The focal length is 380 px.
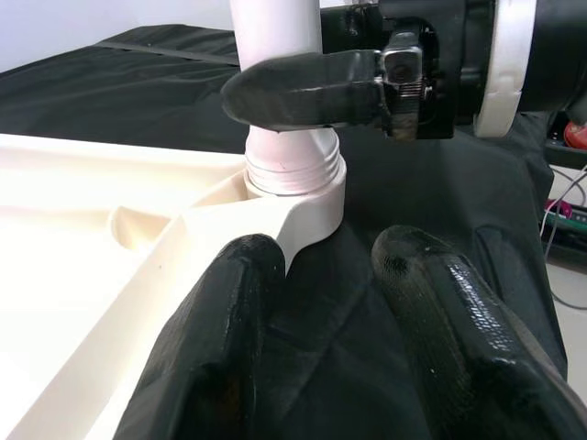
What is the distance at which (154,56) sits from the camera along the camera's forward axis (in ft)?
1.692

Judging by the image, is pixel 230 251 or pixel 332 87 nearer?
pixel 230 251

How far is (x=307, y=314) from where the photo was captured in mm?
183

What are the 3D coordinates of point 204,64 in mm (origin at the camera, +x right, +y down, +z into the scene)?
(-118, -194, 472)

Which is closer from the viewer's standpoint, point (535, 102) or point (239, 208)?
point (535, 102)

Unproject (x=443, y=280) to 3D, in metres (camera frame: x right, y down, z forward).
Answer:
(0.026, 0.011, 0.067)

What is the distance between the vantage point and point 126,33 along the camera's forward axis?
57.2 cm

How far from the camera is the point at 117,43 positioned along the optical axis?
0.561m

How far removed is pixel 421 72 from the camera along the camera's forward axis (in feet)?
0.385

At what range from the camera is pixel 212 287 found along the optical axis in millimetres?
69

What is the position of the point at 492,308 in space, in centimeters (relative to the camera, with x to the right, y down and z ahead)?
(3.2, 1.5, 6.2)

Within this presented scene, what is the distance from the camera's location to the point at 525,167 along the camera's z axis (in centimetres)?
26.0

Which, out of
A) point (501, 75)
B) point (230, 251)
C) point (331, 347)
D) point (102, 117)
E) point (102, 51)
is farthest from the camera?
point (102, 51)

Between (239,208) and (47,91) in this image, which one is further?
(47,91)

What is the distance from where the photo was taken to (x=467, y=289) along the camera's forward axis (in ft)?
0.213

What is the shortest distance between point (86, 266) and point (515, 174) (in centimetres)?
27.0

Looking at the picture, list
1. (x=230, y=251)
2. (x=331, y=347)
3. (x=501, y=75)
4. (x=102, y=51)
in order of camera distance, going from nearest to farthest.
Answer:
(x=230, y=251) < (x=501, y=75) < (x=331, y=347) < (x=102, y=51)

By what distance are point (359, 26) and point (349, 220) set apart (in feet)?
0.353

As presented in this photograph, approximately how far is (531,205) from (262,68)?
18.4 cm

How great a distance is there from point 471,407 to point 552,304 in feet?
0.528

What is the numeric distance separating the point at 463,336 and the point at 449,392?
0.010 meters

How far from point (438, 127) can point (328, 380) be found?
110 millimetres

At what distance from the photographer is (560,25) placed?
0.112m
